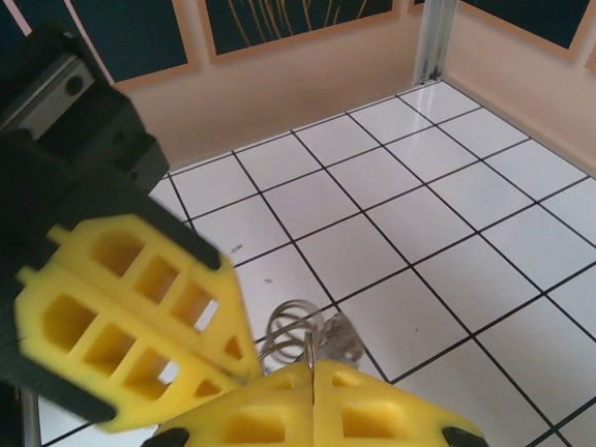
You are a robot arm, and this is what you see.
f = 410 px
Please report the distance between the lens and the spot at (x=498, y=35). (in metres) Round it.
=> Approximately 0.64 metres.
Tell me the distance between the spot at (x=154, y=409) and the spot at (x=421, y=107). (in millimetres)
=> Approximately 672 millimetres.
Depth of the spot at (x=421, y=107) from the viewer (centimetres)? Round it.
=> Approximately 68 centimetres.
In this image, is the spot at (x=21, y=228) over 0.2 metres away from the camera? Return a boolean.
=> False
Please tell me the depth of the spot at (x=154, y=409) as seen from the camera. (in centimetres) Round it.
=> Approximately 10 centimetres.
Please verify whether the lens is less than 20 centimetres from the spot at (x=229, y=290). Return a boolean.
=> True
